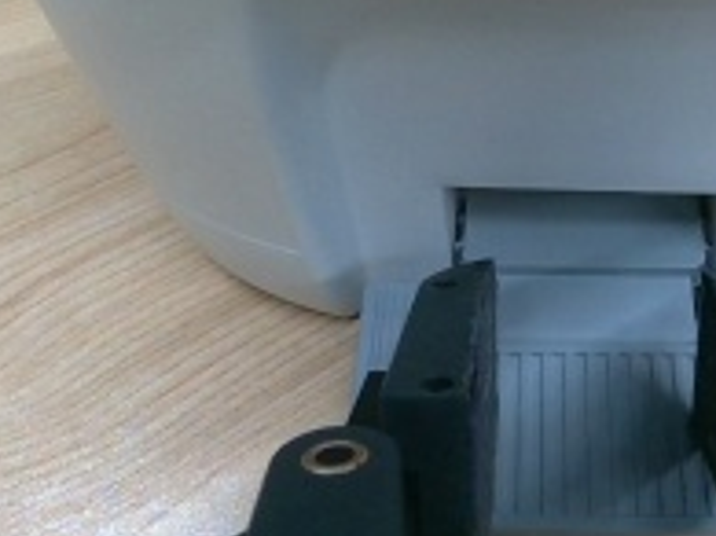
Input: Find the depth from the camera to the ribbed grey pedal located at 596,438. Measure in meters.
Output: ~0.093 m
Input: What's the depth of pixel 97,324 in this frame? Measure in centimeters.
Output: ~14.5 cm
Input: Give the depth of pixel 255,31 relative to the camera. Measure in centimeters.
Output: ~8.4 cm
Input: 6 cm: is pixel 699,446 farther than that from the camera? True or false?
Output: true
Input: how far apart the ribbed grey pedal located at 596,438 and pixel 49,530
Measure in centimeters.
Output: ~7.9 cm
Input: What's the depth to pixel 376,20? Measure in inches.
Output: ~3.3 in
